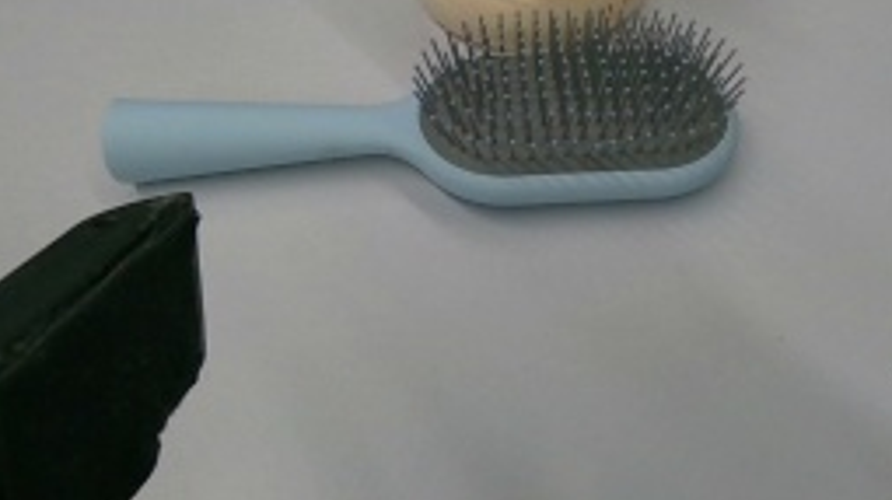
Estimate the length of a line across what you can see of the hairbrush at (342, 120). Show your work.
Actual span ≈ 22.1 cm
Opposite edges: (102, 132), (734, 101)
Span in the image = √((734 - 102)² + (132 - 101)²) = 633 px
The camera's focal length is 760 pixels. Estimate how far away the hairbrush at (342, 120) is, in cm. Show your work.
Distance = focal length · actual span / span in the image = 760 · 22.1 / 633 = 26.5 cm
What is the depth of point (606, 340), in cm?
22.8
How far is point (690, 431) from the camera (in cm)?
20.8
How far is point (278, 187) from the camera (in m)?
0.275
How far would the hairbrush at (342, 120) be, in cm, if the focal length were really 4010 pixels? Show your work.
Distance = focal length · actual span / span in the image = 4010 · 22.1 / 633 = 140.0 cm
